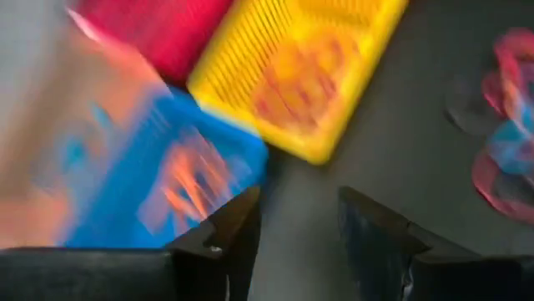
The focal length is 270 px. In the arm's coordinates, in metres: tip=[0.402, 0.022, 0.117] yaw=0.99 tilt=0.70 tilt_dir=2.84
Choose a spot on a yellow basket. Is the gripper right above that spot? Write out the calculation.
Yellow basket: at (301, 75)
Where the gripper would land: (316, 221)
Gap right in the image ≈ -0.006 m
Gap up in the image ≈ 0.135 m
Image right, in the arm's axes = (cos(yaw), sin(yaw)) = (cos(0.99), sin(0.99)) = (0.549, 0.836)
Image up, in the arm's axes = (-sin(yaw), cos(yaw)) = (-0.836, 0.549)
Move = gap right × image right + gap up × image up = -0.006 × (0.549, 0.836) + 0.135 × (-0.836, 0.549) = (-0.116, 0.069) m
New position = tip + move = (0.402, 0.022) + (-0.116, 0.069) = (0.286, 0.091) m
Distance to move = √((-0.116)² + 0.069²) = 0.135 m
Lined up (within 0.02 m)? 0.135 ≥ 0.02, so no
